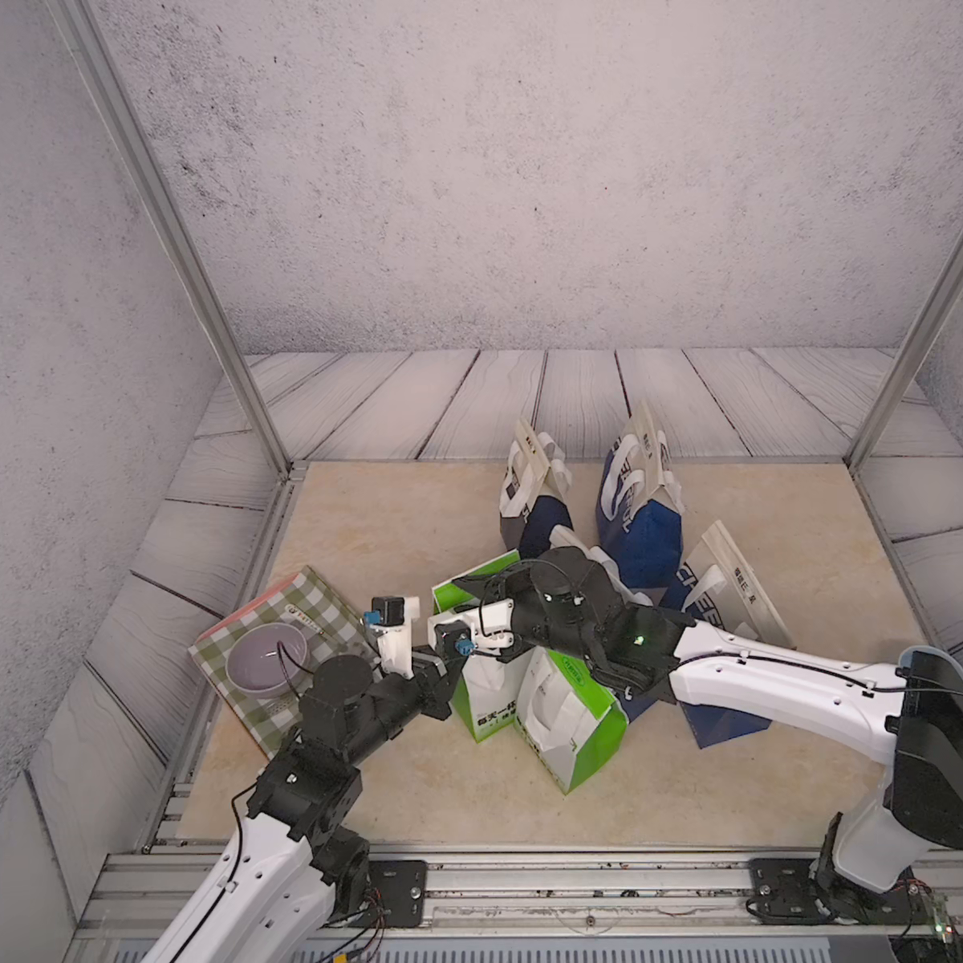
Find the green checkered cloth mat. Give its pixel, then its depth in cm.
(300, 601), 102.3 cm
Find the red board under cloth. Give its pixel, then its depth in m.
(301, 572), 1.053 m
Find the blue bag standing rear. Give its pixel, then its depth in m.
(642, 506), 0.938 m
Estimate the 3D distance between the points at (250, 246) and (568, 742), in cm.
85.7
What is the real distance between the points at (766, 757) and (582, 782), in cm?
27.0
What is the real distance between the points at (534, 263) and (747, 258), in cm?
33.7
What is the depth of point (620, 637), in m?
0.576
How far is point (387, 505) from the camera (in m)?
1.172
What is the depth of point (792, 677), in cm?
49.2
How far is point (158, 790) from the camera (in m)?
0.874
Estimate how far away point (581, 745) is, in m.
0.682
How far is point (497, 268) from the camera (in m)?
0.971
